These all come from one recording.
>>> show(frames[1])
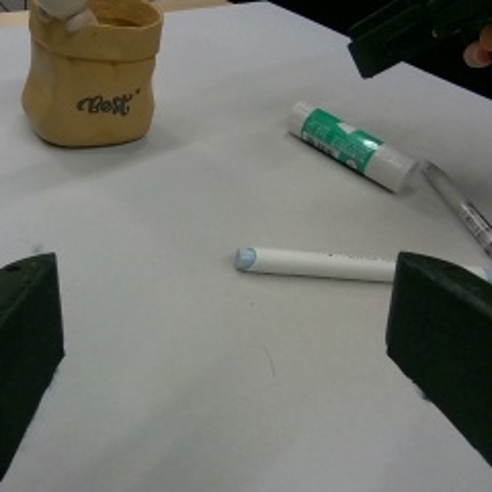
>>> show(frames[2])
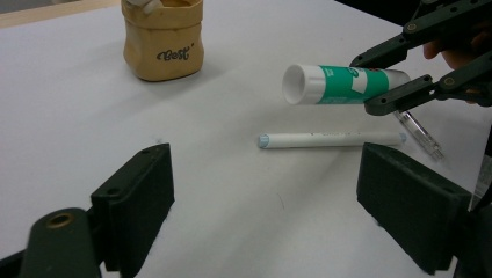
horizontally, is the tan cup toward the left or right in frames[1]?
Left.
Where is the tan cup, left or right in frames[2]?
Left.
